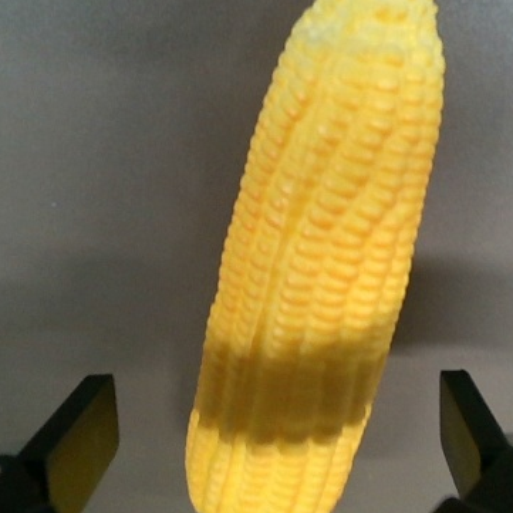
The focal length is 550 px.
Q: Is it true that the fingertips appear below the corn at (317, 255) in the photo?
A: Yes.
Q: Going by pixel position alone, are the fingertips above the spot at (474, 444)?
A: Yes.
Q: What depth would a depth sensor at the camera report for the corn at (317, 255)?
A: The corn at (317, 255) sits about 12.0 centimetres away.
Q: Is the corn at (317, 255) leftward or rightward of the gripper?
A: Right!
